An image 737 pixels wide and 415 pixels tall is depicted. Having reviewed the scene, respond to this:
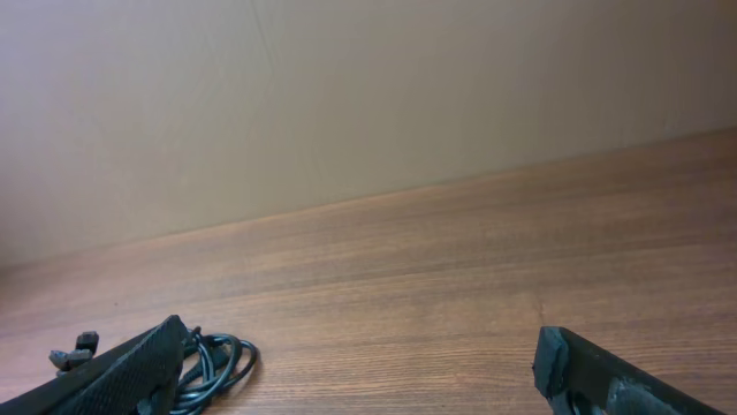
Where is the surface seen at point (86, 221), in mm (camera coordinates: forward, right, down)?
(755, -567, 31)

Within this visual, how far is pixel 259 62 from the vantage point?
57.1cm

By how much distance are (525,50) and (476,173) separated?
7.60 inches

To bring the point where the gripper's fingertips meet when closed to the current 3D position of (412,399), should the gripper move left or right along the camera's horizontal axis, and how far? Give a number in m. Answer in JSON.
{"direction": "right", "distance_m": 0.037}

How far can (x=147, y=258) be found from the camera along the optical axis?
25.95 inches

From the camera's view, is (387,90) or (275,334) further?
(387,90)

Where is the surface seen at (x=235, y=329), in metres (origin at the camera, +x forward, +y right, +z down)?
(0.418, -0.145, 0.137)

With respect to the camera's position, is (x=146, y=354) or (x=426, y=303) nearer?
(x=146, y=354)

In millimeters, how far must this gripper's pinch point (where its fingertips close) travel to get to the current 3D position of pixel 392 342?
263

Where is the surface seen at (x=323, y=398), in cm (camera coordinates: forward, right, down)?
(30.7, -3.4, 15.8)

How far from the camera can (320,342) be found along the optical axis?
14.33 inches

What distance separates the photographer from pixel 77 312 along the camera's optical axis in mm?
548

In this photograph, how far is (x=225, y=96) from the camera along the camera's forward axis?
1.973 feet

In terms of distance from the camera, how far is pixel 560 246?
0.397m

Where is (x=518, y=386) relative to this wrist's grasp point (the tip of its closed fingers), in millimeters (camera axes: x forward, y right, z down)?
(176, 113, 96)

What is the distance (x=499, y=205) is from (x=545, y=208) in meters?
0.057

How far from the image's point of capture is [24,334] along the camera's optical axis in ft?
1.746

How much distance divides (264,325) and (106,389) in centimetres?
36.1

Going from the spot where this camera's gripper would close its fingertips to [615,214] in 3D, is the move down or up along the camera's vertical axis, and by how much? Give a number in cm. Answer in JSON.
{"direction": "up", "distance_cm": 2.6}

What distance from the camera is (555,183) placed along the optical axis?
20.36 inches

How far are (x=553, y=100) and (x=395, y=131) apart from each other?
23.6cm

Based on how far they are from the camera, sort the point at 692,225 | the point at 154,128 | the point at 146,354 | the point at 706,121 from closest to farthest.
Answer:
the point at 146,354 → the point at 692,225 → the point at 706,121 → the point at 154,128

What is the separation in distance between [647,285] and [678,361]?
0.079 m

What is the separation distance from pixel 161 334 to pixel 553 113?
0.595m

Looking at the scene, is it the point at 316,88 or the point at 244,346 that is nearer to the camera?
the point at 244,346

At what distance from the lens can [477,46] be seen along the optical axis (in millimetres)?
525

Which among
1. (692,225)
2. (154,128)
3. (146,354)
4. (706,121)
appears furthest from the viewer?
(154,128)
